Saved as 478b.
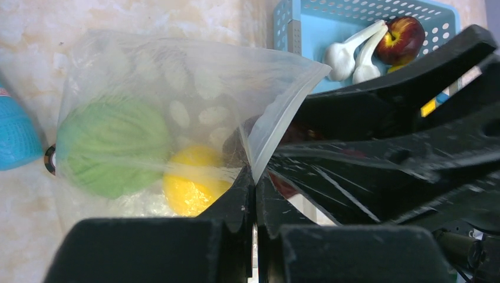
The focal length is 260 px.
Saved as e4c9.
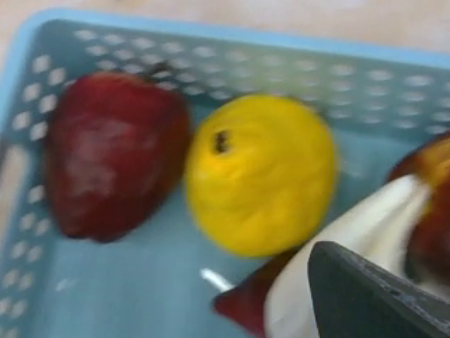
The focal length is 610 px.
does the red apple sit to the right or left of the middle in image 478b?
right
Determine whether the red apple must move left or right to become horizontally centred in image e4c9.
right
